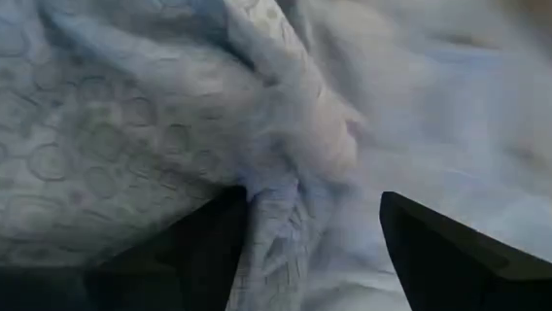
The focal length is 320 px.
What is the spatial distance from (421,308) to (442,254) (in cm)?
2.0

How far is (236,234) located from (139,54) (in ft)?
0.178

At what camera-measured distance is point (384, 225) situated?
0.337 feet

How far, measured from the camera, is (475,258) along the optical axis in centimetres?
6.1

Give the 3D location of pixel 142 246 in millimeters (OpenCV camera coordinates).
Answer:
(-29, 20, 68)

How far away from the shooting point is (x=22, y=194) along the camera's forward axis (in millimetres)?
72

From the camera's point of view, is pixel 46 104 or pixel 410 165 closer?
pixel 46 104

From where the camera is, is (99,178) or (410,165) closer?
(99,178)

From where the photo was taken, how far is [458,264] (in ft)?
0.214

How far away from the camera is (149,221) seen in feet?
0.279

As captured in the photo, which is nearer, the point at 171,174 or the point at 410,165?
the point at 171,174

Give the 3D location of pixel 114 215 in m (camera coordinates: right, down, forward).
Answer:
(-0.041, 0.015, 0.081)

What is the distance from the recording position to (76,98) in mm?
76

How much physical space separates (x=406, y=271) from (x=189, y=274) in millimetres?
60

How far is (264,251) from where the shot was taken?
3.79 inches

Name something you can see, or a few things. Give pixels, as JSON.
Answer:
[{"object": "light blue garment", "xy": [120, 127]}]

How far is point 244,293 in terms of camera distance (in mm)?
94
